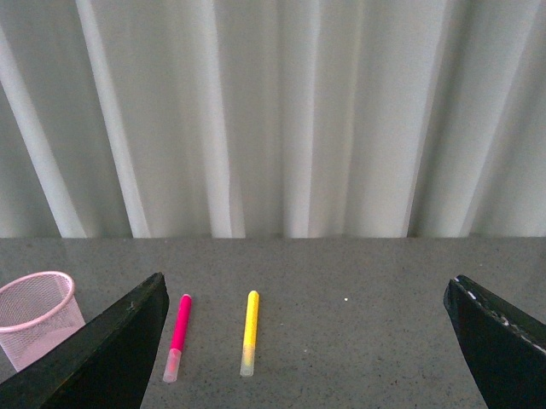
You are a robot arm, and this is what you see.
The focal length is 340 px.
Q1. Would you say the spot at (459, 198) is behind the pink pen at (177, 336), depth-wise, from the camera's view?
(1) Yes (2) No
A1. (1) Yes

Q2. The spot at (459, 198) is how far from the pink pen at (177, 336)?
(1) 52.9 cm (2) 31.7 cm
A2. (1) 52.9 cm

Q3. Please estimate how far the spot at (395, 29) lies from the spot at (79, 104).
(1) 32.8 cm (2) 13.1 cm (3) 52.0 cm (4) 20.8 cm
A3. (3) 52.0 cm

